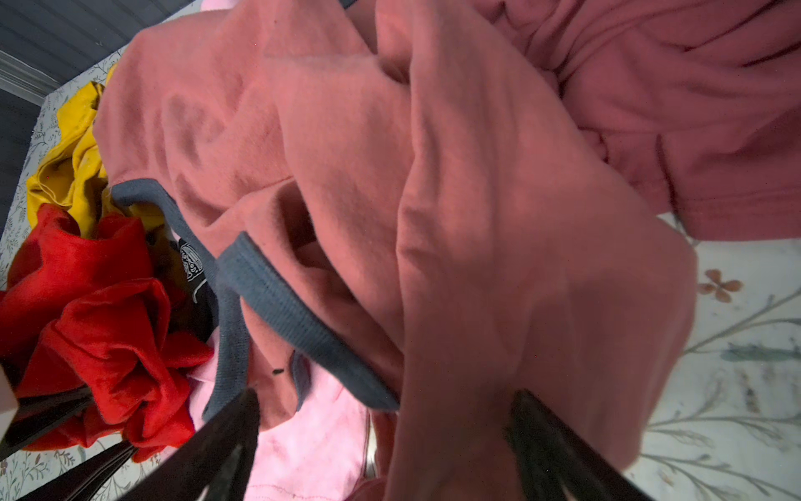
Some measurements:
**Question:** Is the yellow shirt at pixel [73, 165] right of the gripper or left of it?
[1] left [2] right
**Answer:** 1

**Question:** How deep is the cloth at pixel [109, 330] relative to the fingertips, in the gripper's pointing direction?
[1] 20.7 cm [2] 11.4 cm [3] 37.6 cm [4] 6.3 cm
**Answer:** 4

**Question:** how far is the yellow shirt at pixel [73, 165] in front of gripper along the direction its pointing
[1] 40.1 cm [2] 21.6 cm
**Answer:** 2

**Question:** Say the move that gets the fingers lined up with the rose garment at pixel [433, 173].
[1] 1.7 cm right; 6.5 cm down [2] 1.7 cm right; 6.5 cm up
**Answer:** 2

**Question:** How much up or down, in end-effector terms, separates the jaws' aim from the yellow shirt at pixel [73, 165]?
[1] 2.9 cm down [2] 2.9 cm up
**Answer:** 2

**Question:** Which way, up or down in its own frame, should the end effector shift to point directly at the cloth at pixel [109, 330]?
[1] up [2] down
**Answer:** 2

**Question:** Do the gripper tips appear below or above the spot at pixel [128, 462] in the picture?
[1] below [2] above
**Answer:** 2

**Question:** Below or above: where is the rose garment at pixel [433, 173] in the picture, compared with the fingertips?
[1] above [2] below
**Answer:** 1

